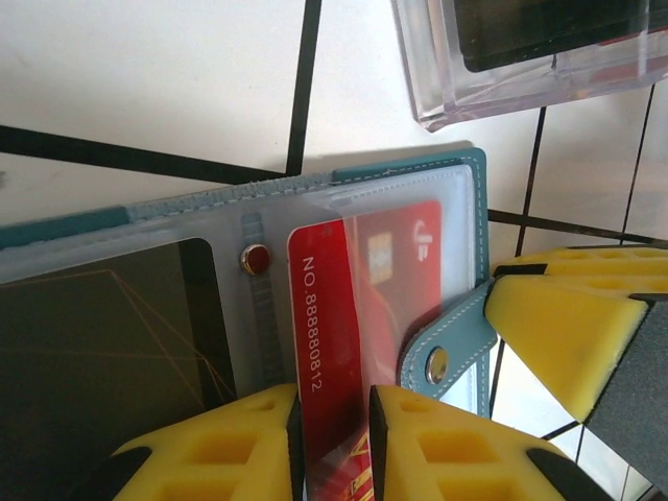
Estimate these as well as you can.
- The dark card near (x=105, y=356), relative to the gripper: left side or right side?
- Left.
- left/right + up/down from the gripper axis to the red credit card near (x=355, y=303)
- 0.4cm right and 2.3cm up.
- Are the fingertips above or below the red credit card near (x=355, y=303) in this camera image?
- Below.
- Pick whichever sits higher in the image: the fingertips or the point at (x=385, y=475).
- The fingertips.
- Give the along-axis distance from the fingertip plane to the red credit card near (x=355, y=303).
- 0.6cm.
